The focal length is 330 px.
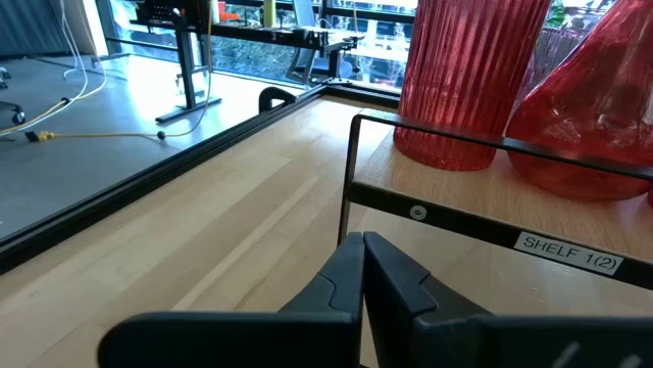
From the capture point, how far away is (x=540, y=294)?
0.30 metres

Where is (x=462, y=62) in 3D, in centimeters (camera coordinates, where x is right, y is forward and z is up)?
(6.1, 15.1, 5.7)

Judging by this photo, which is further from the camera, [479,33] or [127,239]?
[127,239]

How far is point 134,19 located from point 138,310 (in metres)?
2.76

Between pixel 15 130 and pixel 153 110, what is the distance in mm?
956

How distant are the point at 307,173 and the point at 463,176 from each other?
1.010 feet

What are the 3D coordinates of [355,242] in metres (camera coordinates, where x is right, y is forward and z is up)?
(0.007, 0.095, -0.016)

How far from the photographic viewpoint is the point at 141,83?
3.59 metres

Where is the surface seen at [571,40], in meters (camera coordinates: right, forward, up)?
(0.154, 0.208, 0.094)

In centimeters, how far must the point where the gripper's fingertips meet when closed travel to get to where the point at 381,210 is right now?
5.1

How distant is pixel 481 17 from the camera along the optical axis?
0.463 ft

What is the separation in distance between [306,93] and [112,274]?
557 millimetres

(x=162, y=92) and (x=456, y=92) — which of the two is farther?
(x=162, y=92)

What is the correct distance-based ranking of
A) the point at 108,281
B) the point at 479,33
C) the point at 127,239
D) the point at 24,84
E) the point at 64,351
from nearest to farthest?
the point at 479,33, the point at 64,351, the point at 108,281, the point at 127,239, the point at 24,84

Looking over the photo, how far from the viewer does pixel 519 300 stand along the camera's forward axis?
0.29 metres

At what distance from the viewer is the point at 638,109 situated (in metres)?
0.15

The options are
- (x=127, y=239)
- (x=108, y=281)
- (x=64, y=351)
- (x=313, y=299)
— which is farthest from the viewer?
(x=127, y=239)

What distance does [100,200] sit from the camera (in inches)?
13.74

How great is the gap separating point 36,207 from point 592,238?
2289 mm

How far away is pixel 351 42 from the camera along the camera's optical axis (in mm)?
2327

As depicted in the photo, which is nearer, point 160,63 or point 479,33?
point 479,33

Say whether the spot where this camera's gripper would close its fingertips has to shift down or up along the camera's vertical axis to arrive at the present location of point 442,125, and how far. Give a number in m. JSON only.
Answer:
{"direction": "up", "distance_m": 0.051}

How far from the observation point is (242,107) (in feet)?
10.55

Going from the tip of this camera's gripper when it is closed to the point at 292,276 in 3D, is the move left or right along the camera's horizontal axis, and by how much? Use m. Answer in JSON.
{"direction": "left", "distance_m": 0.044}

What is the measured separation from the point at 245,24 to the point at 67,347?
2.42m

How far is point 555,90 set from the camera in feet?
0.53

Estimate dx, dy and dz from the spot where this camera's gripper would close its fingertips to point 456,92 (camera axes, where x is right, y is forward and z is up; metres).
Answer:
(0.051, 0.049, 0.065)
